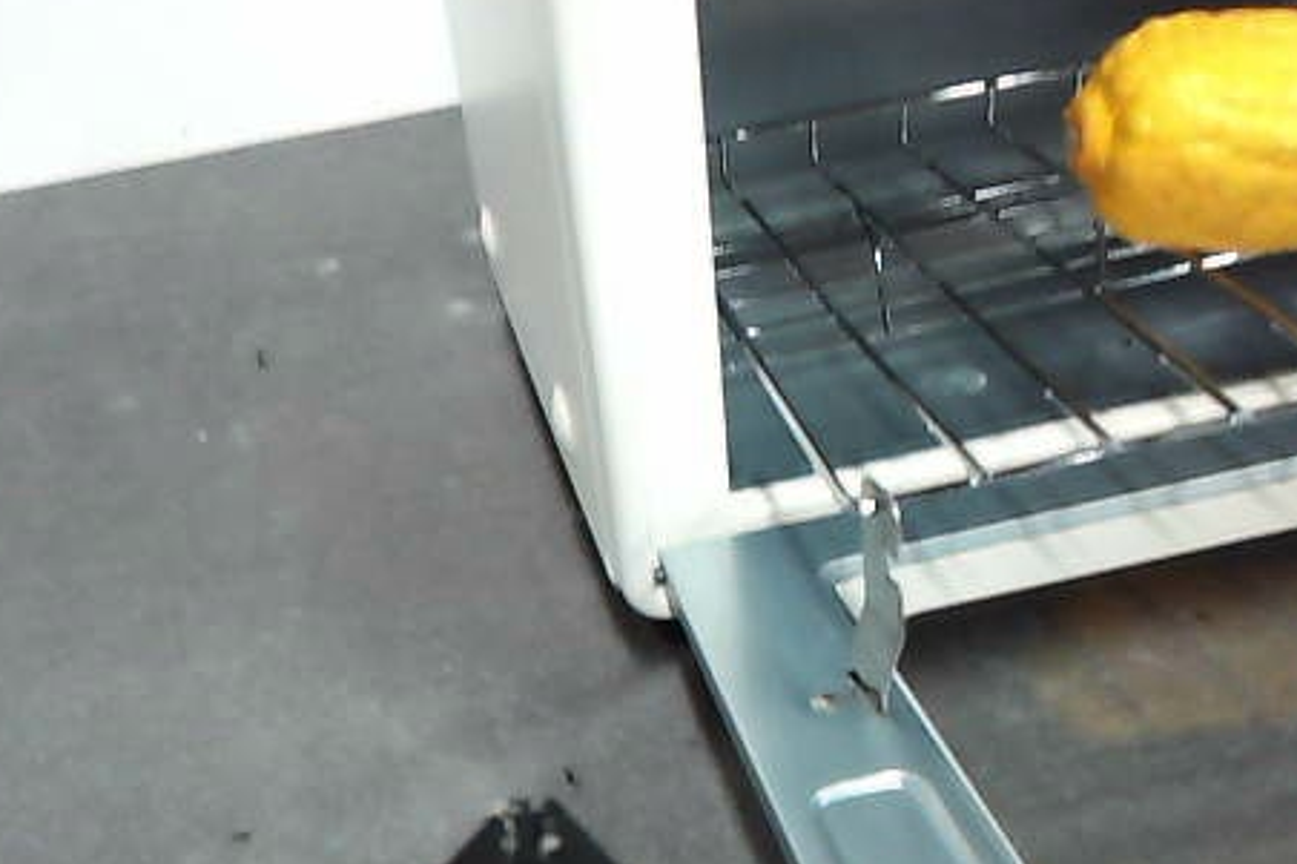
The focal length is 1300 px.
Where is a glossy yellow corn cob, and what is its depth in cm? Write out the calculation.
Pixel: (1226, 127)
Edges: (1246, 10), (1246, 248)
Apparent span = 248 - 10 = 238 px
True span ≈ 4.4 cm
Distance from the camera = focal length * true span / apparent span = 1300 * 4.4 / 238 = 24.0 cm
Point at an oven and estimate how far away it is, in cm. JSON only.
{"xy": [868, 391], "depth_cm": 37.7}
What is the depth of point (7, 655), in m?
0.345
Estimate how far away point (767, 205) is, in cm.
44.6
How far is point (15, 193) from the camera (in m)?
0.671
